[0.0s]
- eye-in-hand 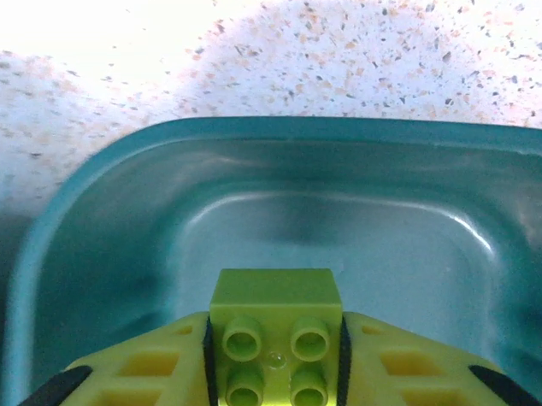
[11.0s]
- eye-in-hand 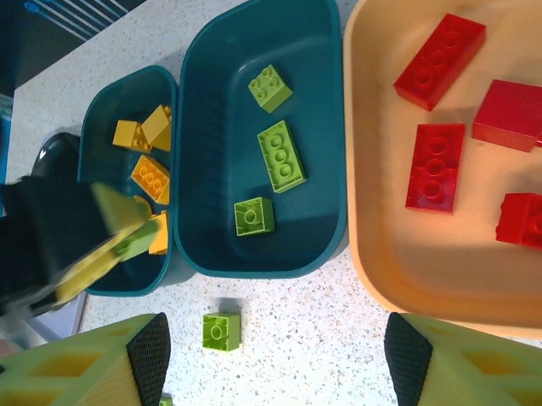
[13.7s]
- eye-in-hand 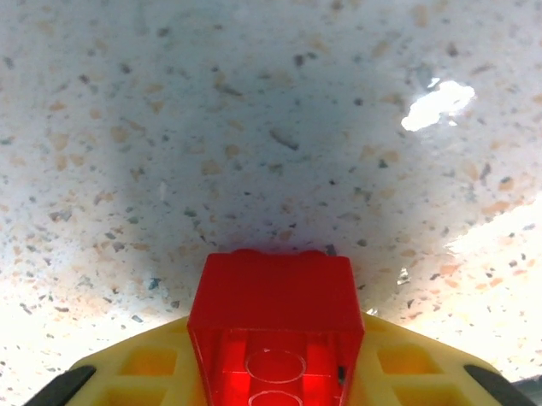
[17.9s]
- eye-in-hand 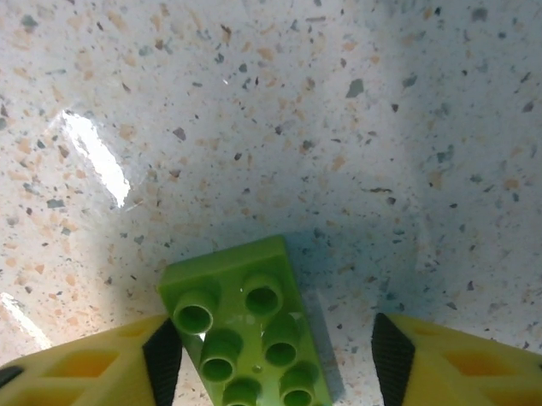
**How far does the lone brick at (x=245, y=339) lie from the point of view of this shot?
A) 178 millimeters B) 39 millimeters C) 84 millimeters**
C

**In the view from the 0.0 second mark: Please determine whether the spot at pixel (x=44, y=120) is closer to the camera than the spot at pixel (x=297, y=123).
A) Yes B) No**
B

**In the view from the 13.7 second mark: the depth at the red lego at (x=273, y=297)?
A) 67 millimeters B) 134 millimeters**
A

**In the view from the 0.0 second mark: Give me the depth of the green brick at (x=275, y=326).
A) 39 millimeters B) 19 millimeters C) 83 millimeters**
C

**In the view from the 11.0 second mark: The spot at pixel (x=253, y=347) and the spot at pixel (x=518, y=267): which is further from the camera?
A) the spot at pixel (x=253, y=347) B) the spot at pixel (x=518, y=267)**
A

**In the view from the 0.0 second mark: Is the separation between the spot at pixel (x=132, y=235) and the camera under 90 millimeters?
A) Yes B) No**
B

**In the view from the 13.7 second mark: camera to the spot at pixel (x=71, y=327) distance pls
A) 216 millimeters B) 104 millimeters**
B

